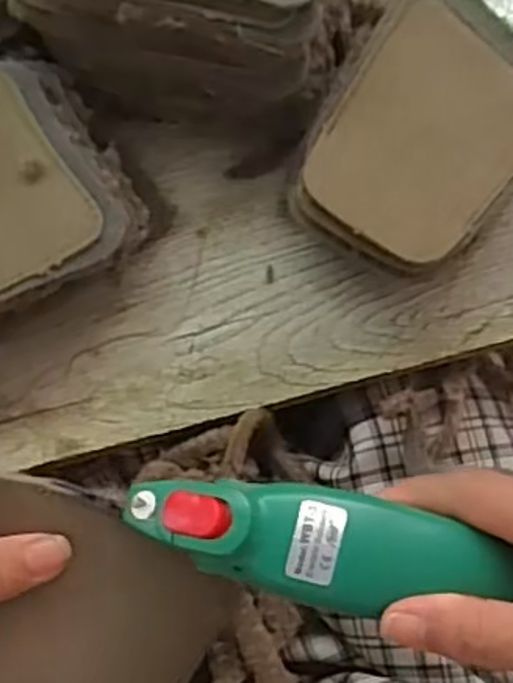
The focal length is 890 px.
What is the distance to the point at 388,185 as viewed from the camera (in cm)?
42.8

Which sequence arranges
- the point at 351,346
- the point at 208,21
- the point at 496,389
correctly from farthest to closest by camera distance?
1. the point at 496,389
2. the point at 351,346
3. the point at 208,21

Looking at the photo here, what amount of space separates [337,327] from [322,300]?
16mm

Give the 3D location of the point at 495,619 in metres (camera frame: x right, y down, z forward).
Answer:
(0.075, 0.088, 0.268)

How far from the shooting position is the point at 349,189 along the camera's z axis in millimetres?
426

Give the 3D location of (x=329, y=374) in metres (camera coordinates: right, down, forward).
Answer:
(0.037, 0.017, 0.456)

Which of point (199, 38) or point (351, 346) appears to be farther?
point (351, 346)

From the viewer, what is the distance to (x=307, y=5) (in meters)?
0.410

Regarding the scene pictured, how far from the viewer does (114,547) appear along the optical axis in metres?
0.318

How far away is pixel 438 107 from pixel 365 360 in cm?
12.4

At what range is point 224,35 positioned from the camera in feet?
1.342

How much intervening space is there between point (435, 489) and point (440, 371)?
0.578ft

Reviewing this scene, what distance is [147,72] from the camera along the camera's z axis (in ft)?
1.460

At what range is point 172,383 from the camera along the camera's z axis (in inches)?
17.88

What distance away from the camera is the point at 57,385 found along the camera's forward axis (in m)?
0.454

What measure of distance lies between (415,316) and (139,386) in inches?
5.70

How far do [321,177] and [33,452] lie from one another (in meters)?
0.191

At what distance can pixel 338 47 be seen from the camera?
1.562ft

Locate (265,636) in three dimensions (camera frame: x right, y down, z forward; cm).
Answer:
(0.4, 14.8, 43.3)

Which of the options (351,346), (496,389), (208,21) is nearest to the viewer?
(208,21)

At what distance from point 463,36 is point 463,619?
0.948 feet

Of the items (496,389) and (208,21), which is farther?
(496,389)

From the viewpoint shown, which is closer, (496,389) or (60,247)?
(60,247)
